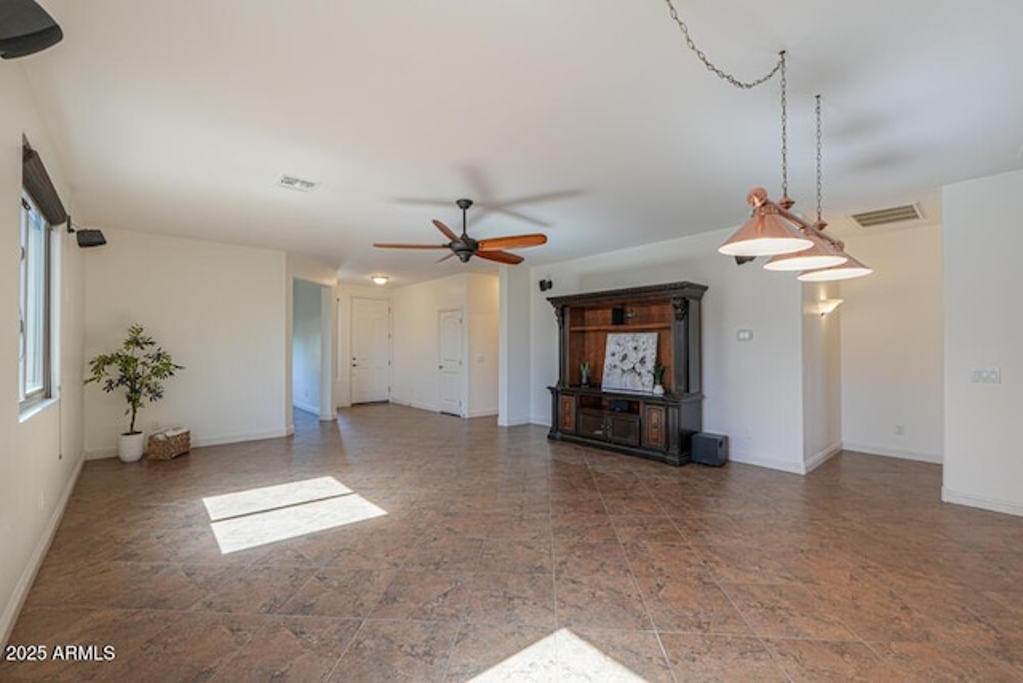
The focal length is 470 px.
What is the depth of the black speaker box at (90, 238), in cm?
468.8
